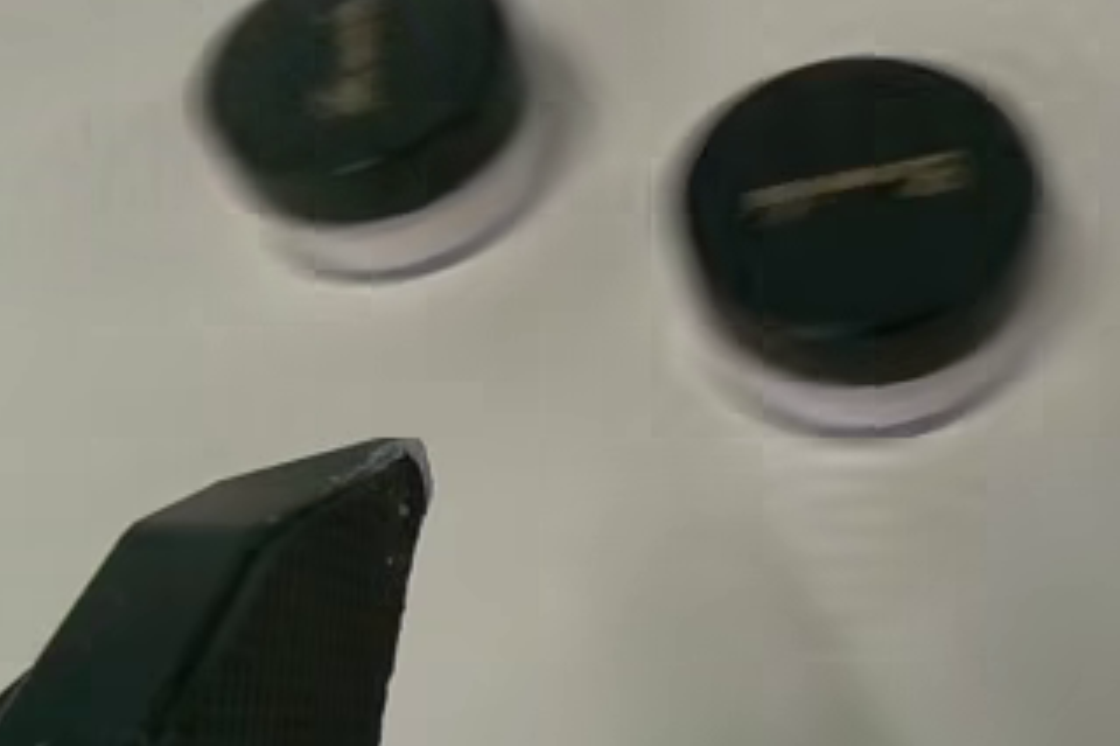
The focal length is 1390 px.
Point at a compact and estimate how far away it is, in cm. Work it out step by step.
Location: (369, 110)
Opposite edges: (243, 185), (515, 49)
Size in pixels = √((515 - 243)² + (185 - 49)²) = 304 px
Real size ≈ 4.8 cm
Depth = focal length · real size / size in pixels = 1390 · 4.8 / 304 = 21.9 cm
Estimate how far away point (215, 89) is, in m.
0.22
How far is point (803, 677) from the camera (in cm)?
17.6
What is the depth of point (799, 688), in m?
0.17
